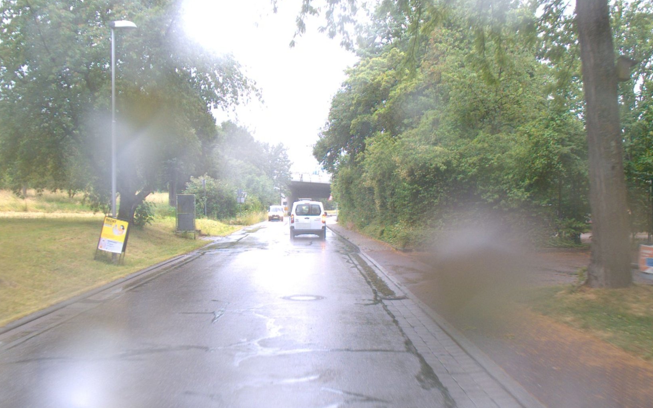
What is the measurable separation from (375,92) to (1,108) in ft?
56.4

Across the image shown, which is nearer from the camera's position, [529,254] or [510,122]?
[529,254]

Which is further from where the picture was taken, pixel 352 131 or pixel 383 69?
pixel 352 131

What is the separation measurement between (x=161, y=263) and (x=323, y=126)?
25.8 meters

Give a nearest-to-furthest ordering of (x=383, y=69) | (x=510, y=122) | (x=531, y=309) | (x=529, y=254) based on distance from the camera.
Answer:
(x=531, y=309) < (x=529, y=254) < (x=510, y=122) < (x=383, y=69)

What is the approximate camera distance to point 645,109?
21066mm

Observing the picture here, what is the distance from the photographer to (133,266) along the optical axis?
17071mm

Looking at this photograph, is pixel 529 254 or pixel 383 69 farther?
pixel 383 69

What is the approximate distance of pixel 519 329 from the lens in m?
7.94

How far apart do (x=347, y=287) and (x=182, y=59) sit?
12140 mm

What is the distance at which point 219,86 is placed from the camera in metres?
27.3

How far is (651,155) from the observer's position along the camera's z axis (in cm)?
2078

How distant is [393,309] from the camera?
9767 millimetres

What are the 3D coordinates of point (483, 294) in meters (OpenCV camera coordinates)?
(2.69, 1.47, 11.06)

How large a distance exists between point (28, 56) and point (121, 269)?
9.36 meters

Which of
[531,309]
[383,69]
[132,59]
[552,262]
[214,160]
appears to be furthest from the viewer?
[214,160]

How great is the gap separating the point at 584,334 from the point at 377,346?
240 cm

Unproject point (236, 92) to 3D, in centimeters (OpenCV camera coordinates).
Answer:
(-367, -433, 2618)

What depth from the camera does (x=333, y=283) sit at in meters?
12.9

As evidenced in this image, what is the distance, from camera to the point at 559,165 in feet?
66.6

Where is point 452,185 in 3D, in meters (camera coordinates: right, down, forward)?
(4.40, -0.61, 22.65)

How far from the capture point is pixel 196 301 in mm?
10444

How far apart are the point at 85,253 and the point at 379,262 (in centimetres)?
813
